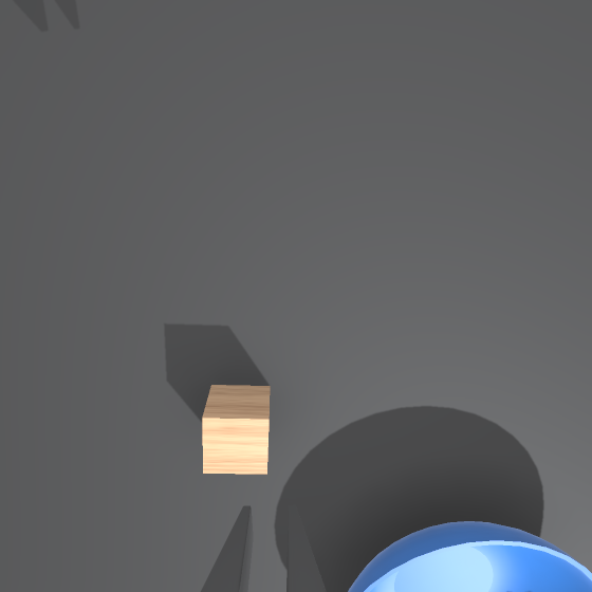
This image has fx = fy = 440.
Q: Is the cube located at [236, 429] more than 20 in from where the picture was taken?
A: no
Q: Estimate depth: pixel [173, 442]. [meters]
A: 0.276
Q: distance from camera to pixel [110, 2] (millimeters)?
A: 202
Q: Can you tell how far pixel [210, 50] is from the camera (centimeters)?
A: 21.0
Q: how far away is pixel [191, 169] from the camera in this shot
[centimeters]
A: 22.6
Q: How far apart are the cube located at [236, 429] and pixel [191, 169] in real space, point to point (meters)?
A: 0.138
